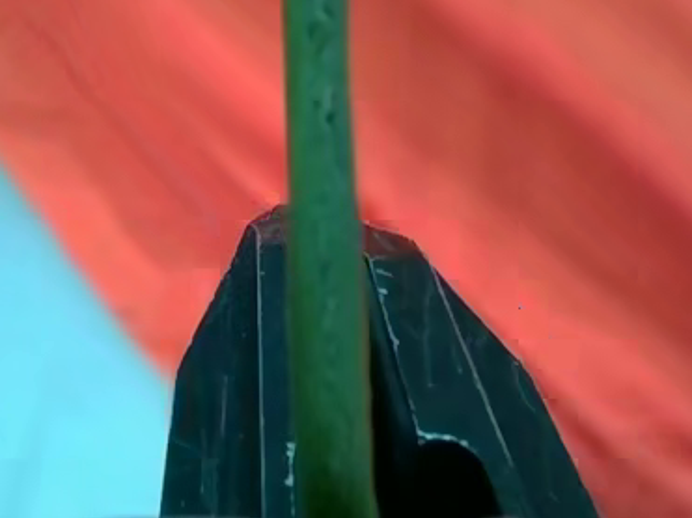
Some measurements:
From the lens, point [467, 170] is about 18.8 centimetres away.
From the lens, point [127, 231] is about 20.4 centimetres away.
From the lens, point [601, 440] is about 18.4 centimetres away.
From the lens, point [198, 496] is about 5.8 centimetres away.
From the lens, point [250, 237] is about 7.4 centimetres away.
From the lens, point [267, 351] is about 6.6 centimetres away.
